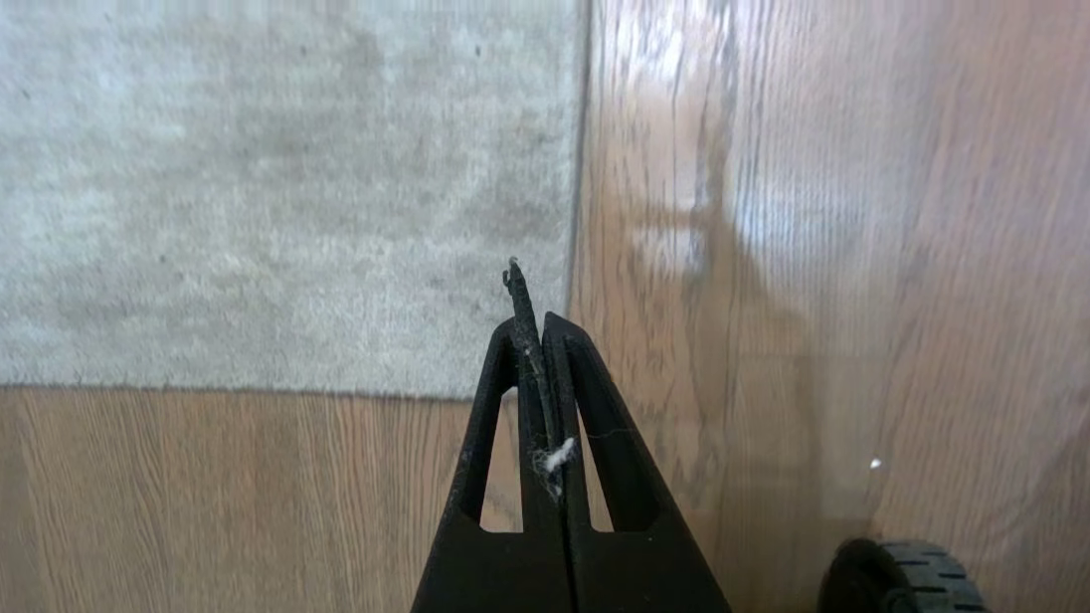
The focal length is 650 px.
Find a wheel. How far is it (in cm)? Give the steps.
Position in the image: (896, 588)
Opposite edges: (821, 587), (975, 586)
Span in the image = sqrt((975 - 821)**2 + (587 - 586)**2) = 154 px
Real span ~ 12.2 cm
Depth = focal length * real span / span in the image = 650 * 12.2 / 154 = 51.5 cm
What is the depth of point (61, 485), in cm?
59.0
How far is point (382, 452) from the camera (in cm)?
57.6
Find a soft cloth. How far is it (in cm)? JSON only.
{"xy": [202, 197], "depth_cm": 52.2}
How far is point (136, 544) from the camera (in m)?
0.601
